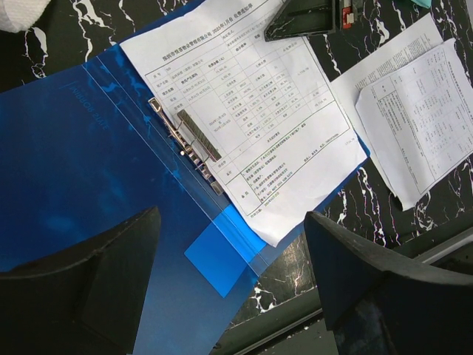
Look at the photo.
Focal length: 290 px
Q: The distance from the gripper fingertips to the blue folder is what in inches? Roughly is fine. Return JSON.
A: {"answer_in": 8}
